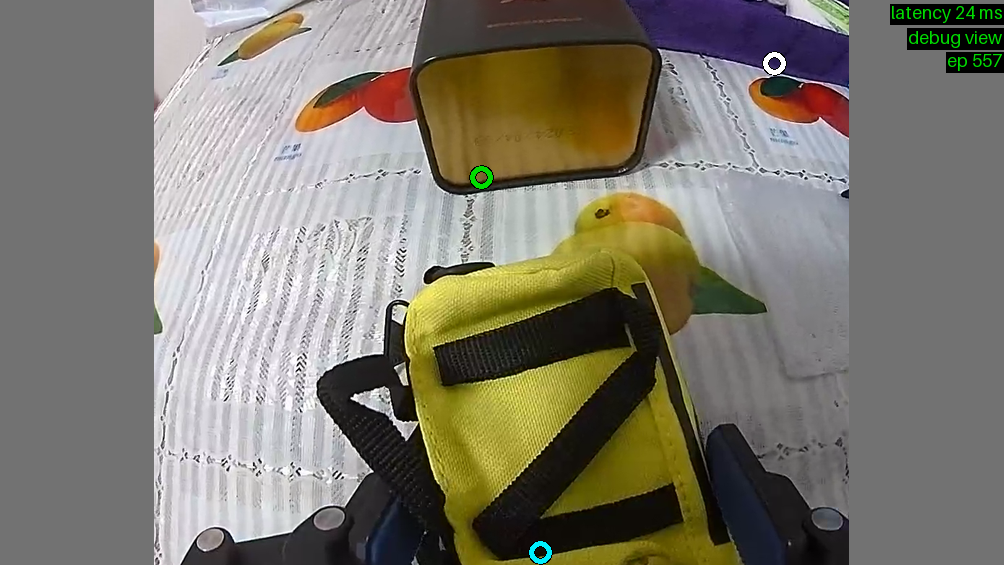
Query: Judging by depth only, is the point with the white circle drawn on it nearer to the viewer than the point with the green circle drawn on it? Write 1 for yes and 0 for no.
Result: 0
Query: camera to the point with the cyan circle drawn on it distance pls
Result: The point with the cyan circle drawn on it sits about 0.091 m away.
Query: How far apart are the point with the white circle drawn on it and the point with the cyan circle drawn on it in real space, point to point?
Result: Close to 0.278 m.
